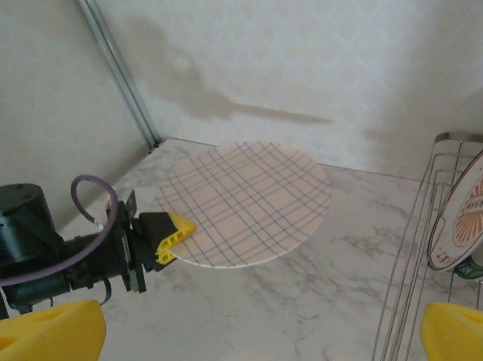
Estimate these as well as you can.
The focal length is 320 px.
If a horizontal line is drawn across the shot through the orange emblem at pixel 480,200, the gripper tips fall below it.
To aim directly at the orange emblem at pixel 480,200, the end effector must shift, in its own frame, down.
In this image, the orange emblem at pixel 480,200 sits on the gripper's right.
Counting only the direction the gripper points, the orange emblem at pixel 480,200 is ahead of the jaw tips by 0.280 m.
